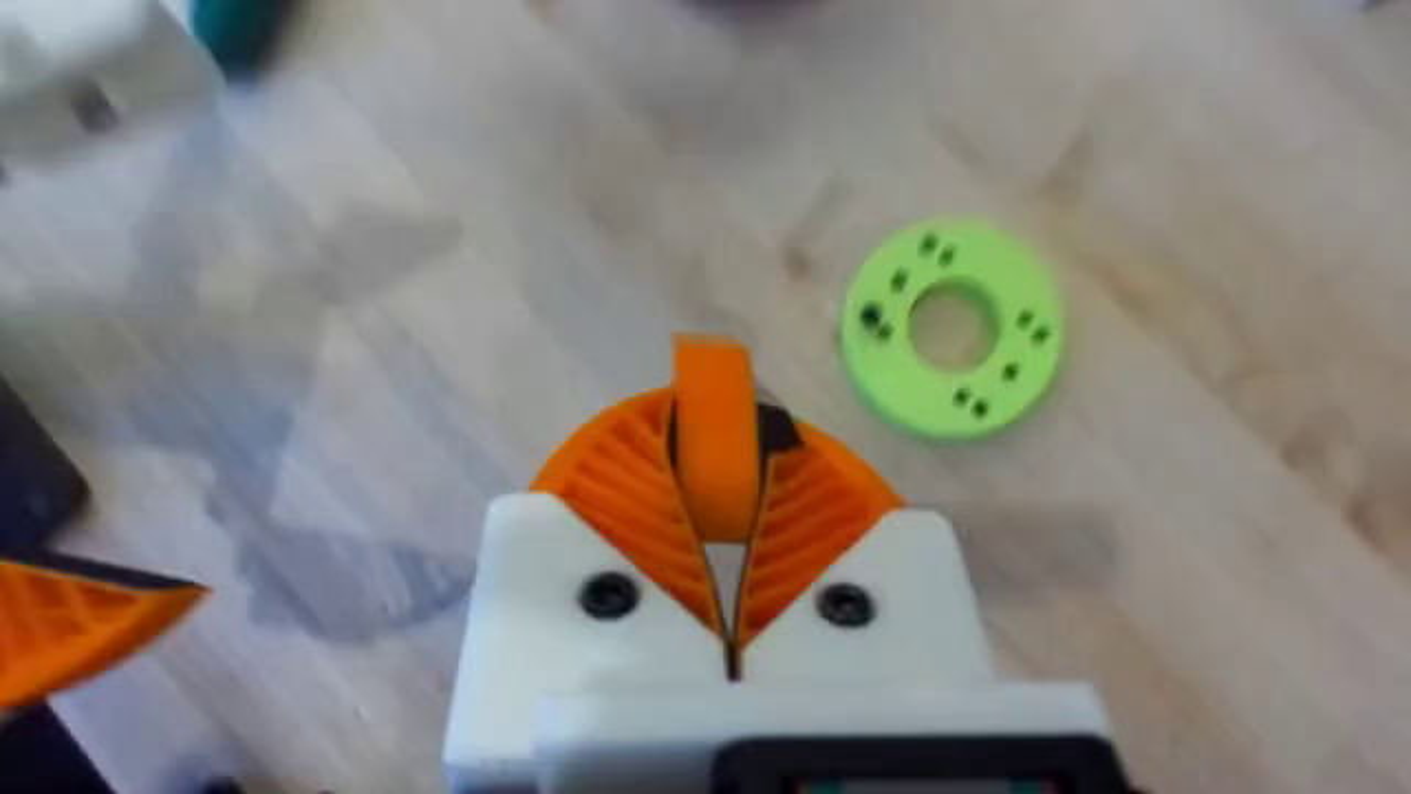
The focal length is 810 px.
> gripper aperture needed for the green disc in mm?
88
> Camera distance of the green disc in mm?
328
